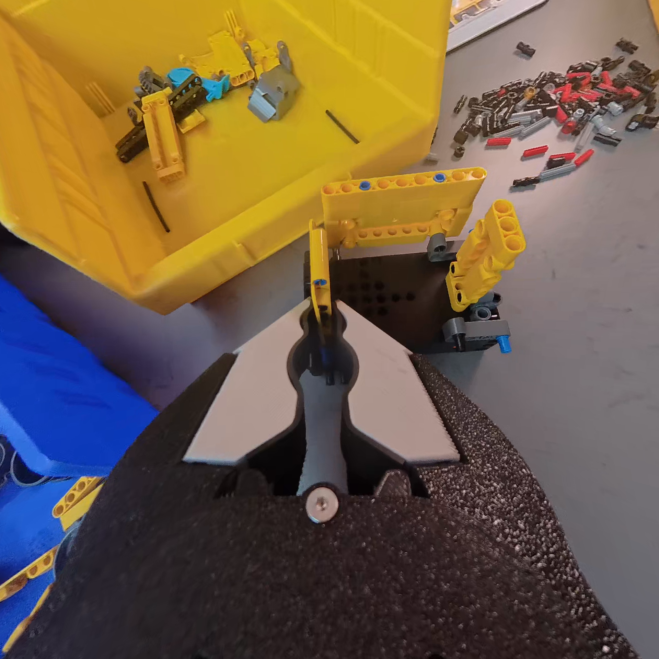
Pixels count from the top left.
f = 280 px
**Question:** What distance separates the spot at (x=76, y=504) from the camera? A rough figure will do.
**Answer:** about 16 cm

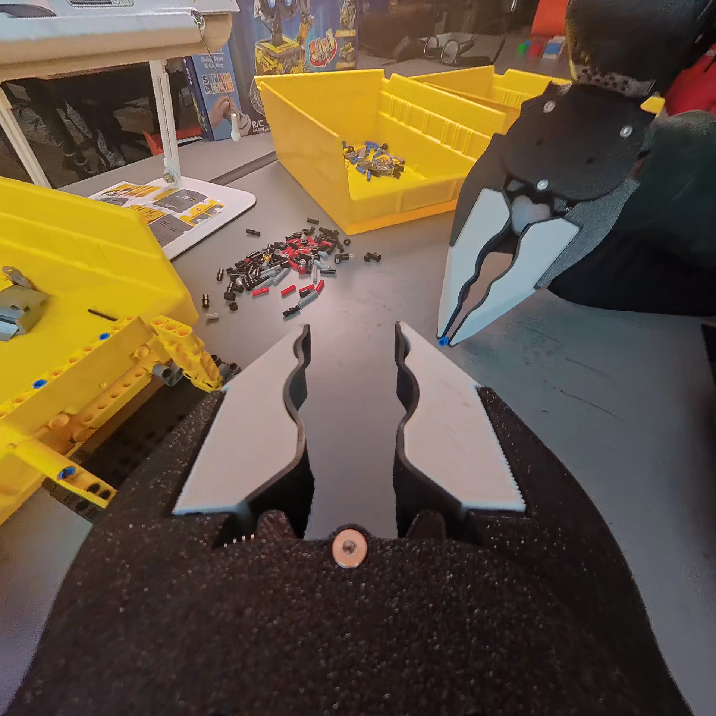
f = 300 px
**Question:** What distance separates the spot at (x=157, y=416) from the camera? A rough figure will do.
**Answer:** about 18 cm

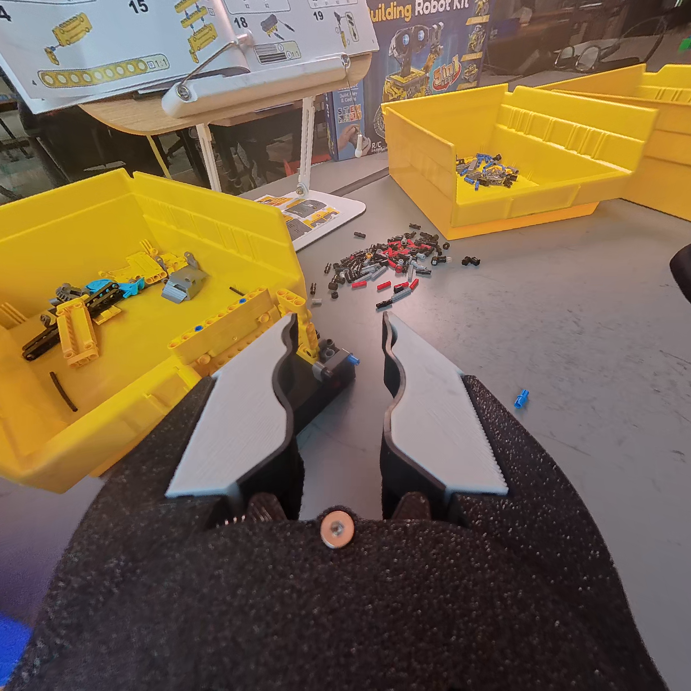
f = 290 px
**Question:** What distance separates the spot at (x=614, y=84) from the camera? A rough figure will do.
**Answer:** about 46 cm

